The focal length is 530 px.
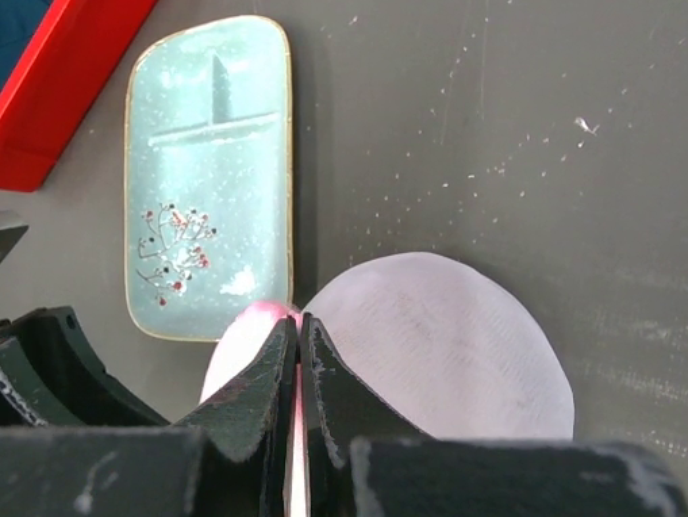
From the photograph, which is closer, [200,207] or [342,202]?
[342,202]

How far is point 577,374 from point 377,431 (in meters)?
0.252

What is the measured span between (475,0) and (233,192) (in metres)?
0.197

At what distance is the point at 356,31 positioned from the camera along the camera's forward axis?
351 mm

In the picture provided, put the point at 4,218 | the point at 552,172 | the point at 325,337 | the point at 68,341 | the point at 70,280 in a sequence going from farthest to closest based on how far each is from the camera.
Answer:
1. the point at 70,280
2. the point at 552,172
3. the point at 68,341
4. the point at 4,218
5. the point at 325,337

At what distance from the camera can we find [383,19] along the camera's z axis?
1.132 ft

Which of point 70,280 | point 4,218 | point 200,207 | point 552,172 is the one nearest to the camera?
point 4,218

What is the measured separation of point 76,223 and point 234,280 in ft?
0.557

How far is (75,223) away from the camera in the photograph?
0.431m

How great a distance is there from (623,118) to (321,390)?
272 millimetres

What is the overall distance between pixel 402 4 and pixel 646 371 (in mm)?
259

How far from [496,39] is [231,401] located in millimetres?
299

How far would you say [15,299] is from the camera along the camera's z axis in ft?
1.483

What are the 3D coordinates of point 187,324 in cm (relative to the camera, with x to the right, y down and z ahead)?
(-11.0, 4.6, 36.4)

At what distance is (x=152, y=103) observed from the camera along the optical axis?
38.6 cm

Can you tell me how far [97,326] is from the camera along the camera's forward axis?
0.416m

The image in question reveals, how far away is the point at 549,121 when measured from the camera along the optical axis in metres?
0.306

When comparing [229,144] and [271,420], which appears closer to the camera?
[271,420]

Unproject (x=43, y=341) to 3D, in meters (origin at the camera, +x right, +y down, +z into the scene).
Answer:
(-0.143, 0.040, 0.243)

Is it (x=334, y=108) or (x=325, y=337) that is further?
(x=334, y=108)

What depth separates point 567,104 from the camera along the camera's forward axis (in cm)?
30.3

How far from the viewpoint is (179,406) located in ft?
1.261

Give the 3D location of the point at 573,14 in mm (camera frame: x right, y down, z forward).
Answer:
(130, -138, 304)
